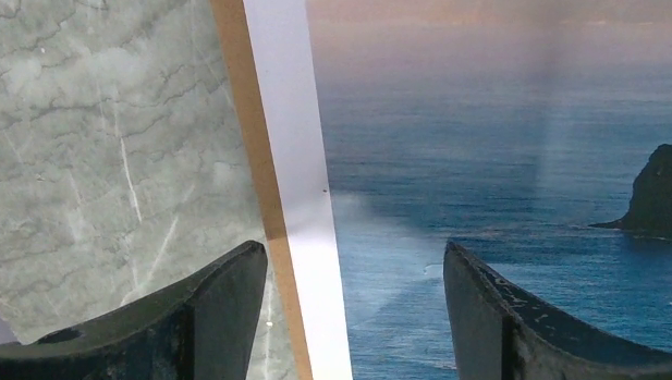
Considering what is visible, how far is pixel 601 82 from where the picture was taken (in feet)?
0.383

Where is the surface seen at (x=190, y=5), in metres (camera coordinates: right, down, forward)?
(-0.040, -0.051, 0.134)

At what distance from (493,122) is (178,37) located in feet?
0.306

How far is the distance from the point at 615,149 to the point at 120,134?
15.1 centimetres

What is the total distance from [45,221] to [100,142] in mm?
47

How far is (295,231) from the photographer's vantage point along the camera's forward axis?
6.23 inches

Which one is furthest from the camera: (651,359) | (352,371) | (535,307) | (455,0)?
(352,371)

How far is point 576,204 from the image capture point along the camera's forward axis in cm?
13.2

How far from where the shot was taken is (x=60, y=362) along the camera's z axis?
0.057 metres

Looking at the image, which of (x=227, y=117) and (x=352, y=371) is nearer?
(x=227, y=117)

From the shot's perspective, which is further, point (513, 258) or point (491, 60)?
point (513, 258)

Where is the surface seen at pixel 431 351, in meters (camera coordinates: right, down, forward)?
(0.035, 0.059, 0.169)

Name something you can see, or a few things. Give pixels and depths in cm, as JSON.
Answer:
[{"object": "brown backing board", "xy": [241, 94], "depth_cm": 14.1}]

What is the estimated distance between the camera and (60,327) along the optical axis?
211 millimetres

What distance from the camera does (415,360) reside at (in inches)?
6.80

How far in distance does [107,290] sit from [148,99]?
0.087 m

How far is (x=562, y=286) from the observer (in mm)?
145

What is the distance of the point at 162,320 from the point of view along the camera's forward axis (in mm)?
86
